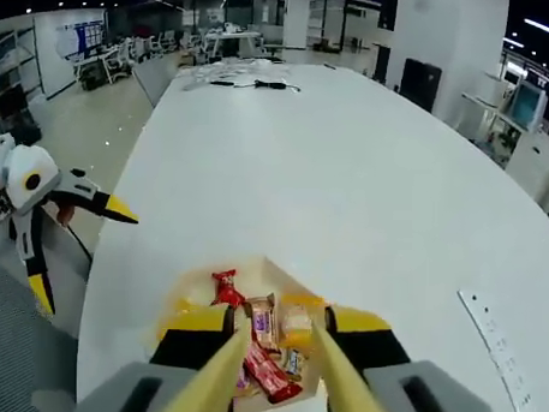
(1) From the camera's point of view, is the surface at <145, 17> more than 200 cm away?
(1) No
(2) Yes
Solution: (2) Yes
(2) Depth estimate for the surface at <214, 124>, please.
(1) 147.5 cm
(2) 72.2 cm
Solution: (2) 72.2 cm
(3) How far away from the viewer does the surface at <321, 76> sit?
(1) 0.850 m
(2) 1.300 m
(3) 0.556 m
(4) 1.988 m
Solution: (2) 1.300 m
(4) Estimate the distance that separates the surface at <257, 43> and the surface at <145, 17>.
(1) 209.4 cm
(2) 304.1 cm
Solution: (2) 304.1 cm
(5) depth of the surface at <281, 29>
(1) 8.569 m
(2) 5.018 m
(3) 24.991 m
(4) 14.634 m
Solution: (2) 5.018 m
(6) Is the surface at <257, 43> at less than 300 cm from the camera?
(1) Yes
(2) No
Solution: (2) No
